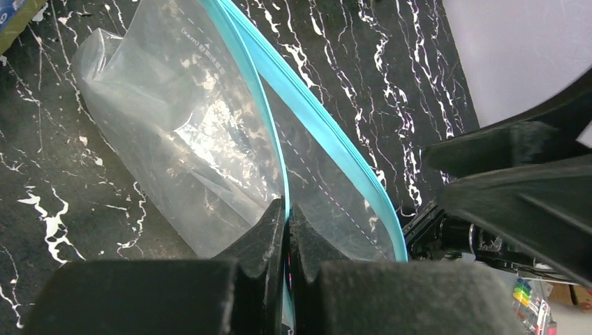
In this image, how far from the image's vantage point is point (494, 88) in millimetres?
623

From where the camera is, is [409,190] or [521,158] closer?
[521,158]

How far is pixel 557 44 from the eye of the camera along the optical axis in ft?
1.711

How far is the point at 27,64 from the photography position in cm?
24.7

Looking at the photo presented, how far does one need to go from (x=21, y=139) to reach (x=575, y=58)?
0.778 metres

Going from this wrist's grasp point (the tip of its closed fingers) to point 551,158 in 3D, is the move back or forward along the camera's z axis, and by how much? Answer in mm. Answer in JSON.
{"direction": "forward", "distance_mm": 41}

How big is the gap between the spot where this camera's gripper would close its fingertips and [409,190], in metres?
0.412

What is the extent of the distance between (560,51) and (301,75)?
19.00 inches

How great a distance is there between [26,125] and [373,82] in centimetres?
42.5

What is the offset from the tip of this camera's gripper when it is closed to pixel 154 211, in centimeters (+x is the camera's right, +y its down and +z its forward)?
(-13.1, 2.2, 14.5)

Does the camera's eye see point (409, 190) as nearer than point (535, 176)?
No

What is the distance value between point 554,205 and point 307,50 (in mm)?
334

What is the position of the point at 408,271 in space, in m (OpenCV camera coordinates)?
(0.013, 0.011, 0.033)

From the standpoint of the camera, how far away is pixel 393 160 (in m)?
0.489

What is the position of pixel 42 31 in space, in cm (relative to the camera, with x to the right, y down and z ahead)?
(-21.0, -11.8, 25.3)

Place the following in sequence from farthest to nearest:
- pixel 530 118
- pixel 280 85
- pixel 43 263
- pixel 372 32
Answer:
pixel 372 32 > pixel 43 263 > pixel 530 118 > pixel 280 85

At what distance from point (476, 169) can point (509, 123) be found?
0.116 ft

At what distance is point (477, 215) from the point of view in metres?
0.154

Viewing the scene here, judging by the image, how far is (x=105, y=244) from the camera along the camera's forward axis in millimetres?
270

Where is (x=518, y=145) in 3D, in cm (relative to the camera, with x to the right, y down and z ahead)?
(14.6, -1.6, 19.1)

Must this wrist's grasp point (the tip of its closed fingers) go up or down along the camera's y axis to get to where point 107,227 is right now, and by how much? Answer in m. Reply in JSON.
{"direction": "down", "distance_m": 0.033}

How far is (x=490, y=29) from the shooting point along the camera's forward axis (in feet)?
1.914

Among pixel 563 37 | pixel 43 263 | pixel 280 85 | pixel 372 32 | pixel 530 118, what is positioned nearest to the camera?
pixel 280 85

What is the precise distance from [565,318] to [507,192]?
3.185m

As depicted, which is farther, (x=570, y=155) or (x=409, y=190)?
(x=409, y=190)

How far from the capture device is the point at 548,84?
55.5 cm

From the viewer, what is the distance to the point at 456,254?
51.3 centimetres
